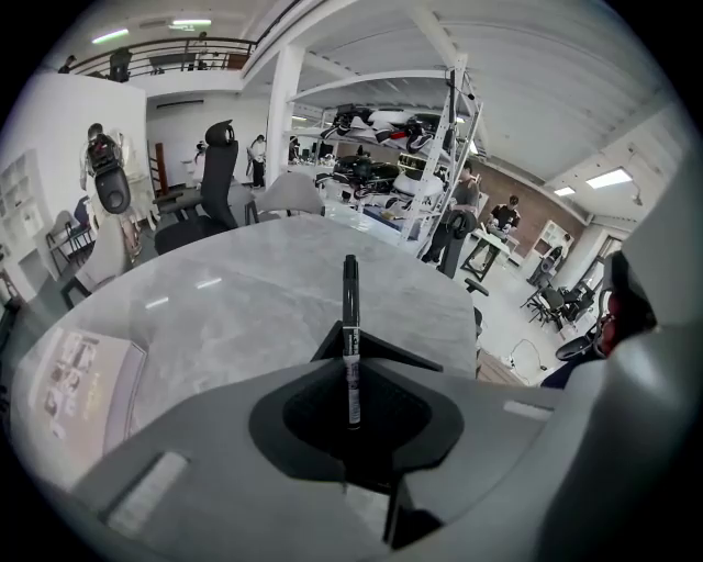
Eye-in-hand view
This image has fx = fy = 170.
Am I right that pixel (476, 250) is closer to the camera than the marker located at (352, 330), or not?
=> No.
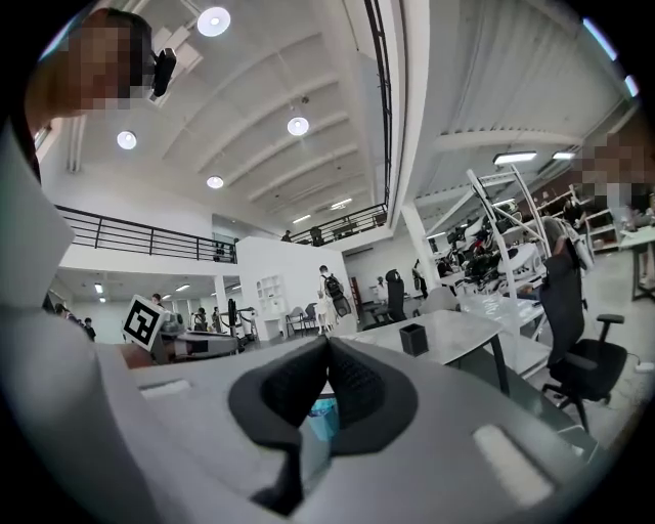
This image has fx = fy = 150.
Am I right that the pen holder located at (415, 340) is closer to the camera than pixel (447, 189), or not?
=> Yes.
